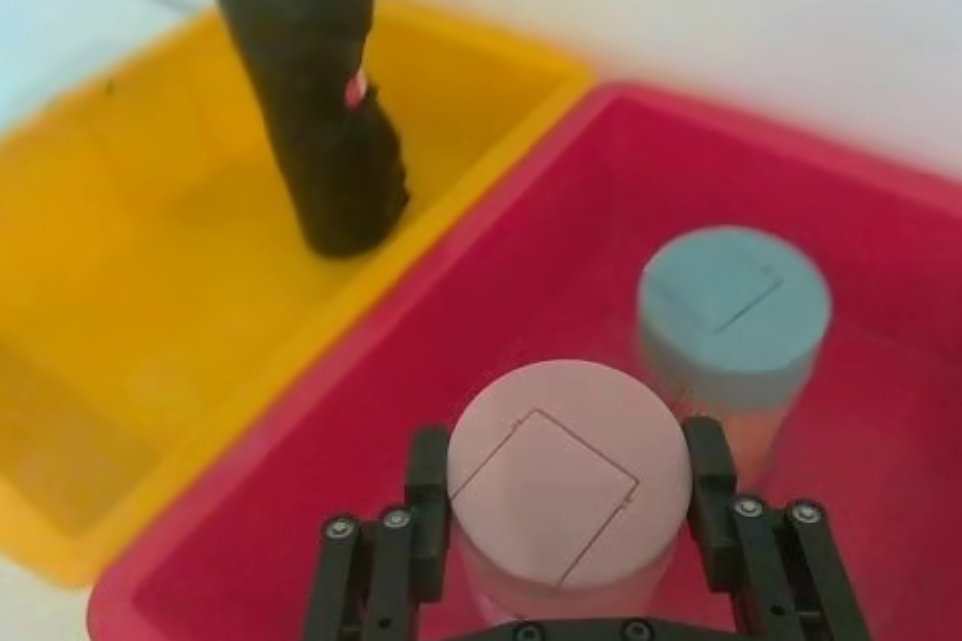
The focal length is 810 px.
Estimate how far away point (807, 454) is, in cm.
29.6
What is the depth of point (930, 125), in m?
0.30
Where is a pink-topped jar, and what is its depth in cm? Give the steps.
Position in the image: (562, 486)
Opposite edges: (448, 488), (691, 488)
Apparent span = 691 - 448 = 243 px
Real span: about 4.8 cm
Distance from the camera = focal length * real span / apparent span = 810 * 4.8 / 243 = 16.0 cm
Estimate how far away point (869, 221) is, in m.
0.30
